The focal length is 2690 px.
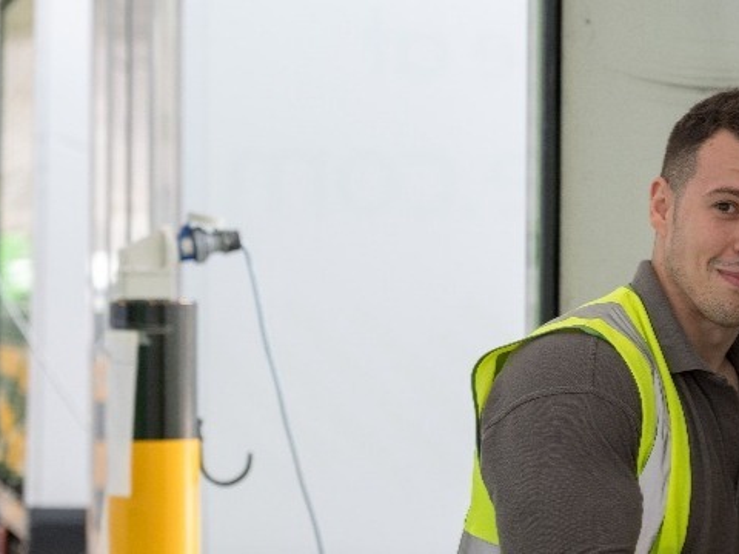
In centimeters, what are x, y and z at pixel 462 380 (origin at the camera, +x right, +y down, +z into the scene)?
(19, 21, 544)

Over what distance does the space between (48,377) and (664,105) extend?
564 cm

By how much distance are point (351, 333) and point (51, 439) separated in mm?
3939

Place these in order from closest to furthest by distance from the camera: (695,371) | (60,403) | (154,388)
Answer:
(695,371) < (154,388) < (60,403)

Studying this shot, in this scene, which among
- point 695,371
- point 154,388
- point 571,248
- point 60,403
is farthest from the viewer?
point 60,403

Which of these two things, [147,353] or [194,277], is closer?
[147,353]

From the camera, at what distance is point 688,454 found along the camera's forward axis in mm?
2427

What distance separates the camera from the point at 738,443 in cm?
255

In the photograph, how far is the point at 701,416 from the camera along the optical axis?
2.52 m

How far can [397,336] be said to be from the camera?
5606 mm

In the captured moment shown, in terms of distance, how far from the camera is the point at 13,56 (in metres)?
10.7

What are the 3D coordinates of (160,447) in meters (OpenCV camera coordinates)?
(-0.38, 0.31, 4.92)

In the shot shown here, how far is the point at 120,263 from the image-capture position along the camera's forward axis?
16.9 ft

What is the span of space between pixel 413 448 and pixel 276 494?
594mm

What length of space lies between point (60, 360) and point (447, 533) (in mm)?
4249

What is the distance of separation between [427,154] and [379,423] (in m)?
0.58

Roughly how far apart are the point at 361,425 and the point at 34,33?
14.1 ft

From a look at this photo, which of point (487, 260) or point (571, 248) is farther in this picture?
point (487, 260)

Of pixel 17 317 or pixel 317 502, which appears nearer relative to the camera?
pixel 317 502

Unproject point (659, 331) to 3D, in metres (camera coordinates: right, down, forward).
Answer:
(0.28, 0.05, 2.58)

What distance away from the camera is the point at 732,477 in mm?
2528

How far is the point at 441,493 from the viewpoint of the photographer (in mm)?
5476

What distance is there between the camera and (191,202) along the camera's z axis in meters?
6.21
